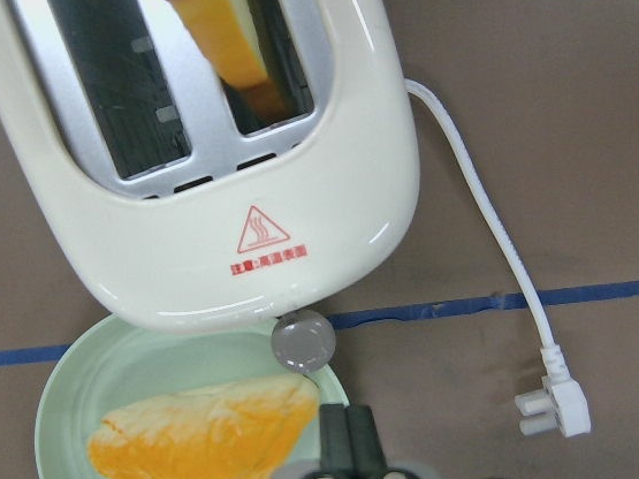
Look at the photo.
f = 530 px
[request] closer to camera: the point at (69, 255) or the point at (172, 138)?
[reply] The point at (69, 255).
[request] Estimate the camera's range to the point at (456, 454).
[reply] 13.4 inches.
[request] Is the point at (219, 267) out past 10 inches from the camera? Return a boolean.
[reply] False
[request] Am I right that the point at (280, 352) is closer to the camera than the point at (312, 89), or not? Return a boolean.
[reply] False
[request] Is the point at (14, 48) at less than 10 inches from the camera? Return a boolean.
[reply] True
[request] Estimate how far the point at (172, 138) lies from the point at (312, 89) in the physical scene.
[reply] 2.5 inches.
